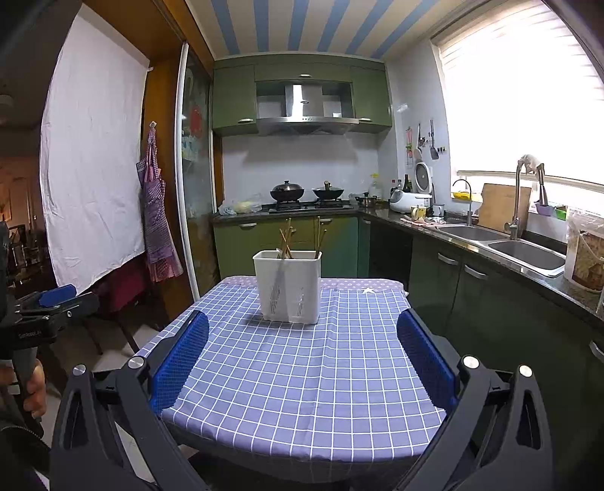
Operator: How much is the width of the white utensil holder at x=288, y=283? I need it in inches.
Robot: My estimate is 6 in.
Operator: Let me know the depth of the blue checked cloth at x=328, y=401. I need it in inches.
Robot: Maybe 12 in.
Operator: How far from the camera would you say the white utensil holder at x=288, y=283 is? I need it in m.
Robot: About 0.49 m.
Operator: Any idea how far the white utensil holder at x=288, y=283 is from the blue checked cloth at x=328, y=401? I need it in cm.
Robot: Close to 26 cm.
